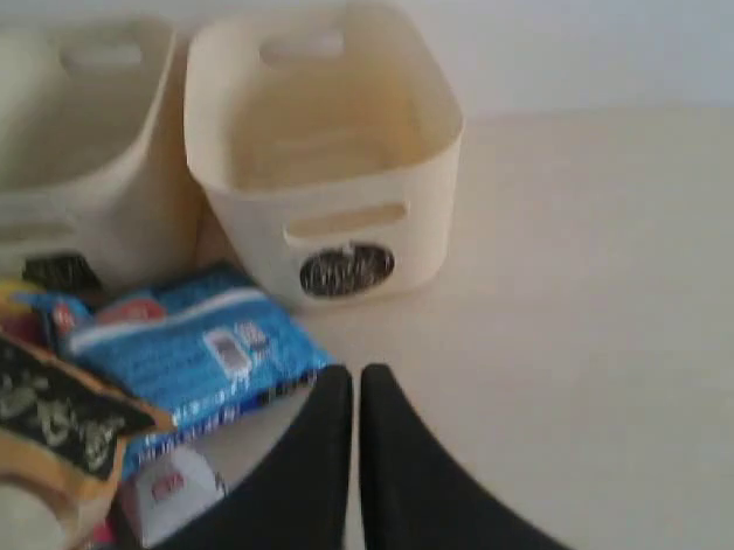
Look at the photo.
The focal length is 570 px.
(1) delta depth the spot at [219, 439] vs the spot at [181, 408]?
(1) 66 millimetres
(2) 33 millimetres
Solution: (1) 66 millimetres
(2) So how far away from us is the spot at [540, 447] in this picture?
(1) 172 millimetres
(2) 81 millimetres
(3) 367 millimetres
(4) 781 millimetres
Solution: (3) 367 millimetres
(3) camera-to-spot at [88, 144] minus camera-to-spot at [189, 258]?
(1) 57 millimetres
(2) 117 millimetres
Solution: (2) 117 millimetres
